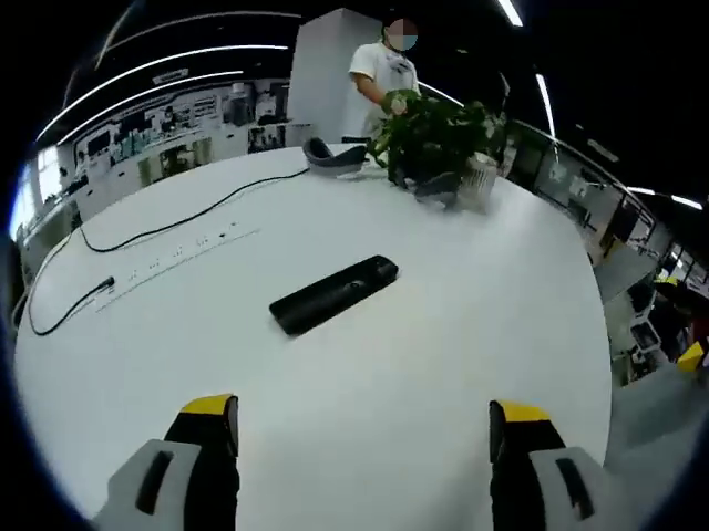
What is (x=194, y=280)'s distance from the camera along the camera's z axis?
0.736ft

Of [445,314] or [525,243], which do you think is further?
[525,243]

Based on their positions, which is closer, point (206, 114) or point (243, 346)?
point (243, 346)

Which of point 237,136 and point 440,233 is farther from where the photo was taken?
point 237,136

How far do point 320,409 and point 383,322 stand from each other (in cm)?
10.7

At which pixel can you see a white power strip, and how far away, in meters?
(177, 257), 0.246 meters

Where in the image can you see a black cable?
(167,227)

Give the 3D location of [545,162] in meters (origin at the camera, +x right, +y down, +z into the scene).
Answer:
(4.442, -3.032, 3.918)

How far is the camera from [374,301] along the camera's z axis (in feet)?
0.821

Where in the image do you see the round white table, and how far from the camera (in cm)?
(443, 365), 20.3 cm

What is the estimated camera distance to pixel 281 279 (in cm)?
25.2

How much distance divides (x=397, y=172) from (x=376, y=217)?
0.656ft

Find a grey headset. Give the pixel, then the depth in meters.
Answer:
[332, 157], 0.503 meters

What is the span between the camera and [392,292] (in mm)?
265

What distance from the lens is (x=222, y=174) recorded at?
49.8 centimetres

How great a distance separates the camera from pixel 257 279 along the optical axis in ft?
0.804

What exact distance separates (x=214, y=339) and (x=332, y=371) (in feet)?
0.379

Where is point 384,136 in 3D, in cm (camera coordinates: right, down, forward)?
(4.7, -37.1, 50.2)

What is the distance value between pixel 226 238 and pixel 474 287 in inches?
14.15

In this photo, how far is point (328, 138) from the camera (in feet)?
7.246

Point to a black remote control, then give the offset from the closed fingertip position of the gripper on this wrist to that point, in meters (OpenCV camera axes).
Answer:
[334,294], offset (-0.030, -0.040, 0.111)

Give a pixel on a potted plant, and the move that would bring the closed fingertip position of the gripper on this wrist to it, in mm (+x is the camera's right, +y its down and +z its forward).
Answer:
(434, 138), offset (162, -389, 327)

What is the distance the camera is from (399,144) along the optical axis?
1.586ft
